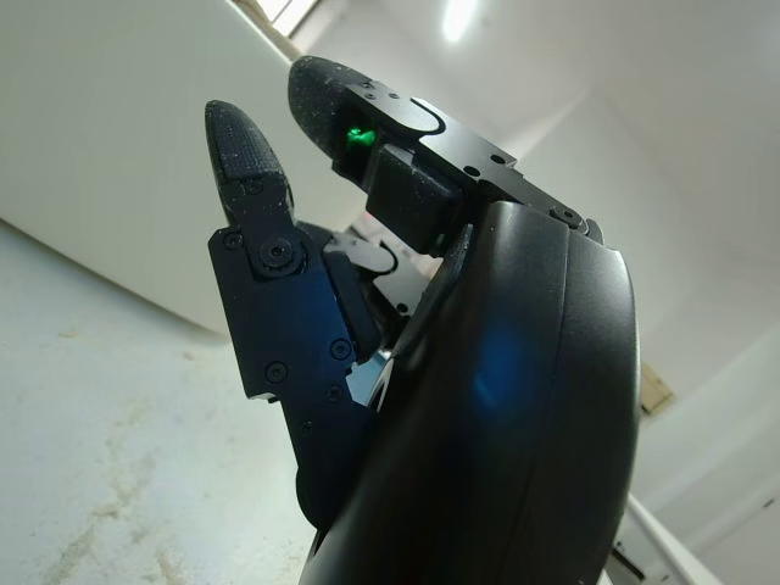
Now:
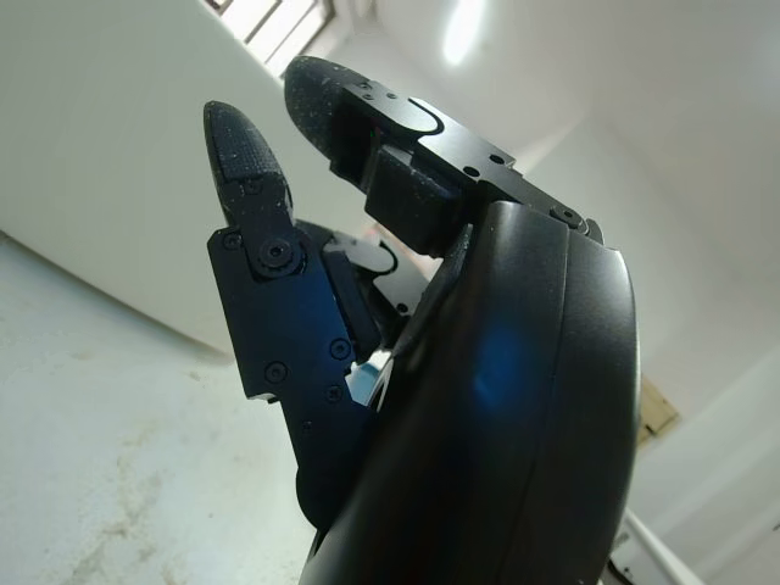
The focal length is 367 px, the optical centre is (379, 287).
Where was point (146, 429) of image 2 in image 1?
[138, 410]
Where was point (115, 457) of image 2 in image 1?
[105, 438]
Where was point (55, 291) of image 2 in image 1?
[40, 270]
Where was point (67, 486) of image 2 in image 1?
[55, 468]
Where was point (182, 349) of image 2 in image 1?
[174, 329]
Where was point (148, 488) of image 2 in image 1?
[140, 469]
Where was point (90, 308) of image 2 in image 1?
[77, 287]
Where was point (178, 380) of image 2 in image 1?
[171, 361]
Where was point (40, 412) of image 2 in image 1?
[25, 393]
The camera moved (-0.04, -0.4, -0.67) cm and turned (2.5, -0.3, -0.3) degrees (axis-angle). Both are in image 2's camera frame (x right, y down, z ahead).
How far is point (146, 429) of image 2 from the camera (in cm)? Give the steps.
In image 1: (138, 410)
Lens distortion: small
With the camera's turn undone = (138, 410) rotated by (-2.5, 0.3, 0.3) degrees = (136, 426)
Shift in x = 136 - 146 = -10 px
Pixels from centre = 136 - 379 = -243 px
Depth = (focal length * move right - pixels from centre * move ahead) / shift = (367 * (-0.04) - (-243) * (-0.67)) / (-10) = (-14.68 - 162.81) / (-10) = -177.49 / (-10) = 17.7 cm
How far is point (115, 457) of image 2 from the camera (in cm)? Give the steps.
In image 1: (105, 438)
Lens distortion: small
With the camera's turn undone = (105, 438) rotated by (-2.5, 0.3, 0.3) degrees = (102, 455)
Shift in x = 102 - 115 = -13 px
Pixels from centre = 102 - 379 = -277 px
Depth = (focal length * move right - pixels from centre * move ahead) / shift = (367 * (-0.04) - (-277) * (-0.67)) / (-13) = (-14.68 - 185.59) / (-13) = -200.27 / (-13) = 15.4 cm
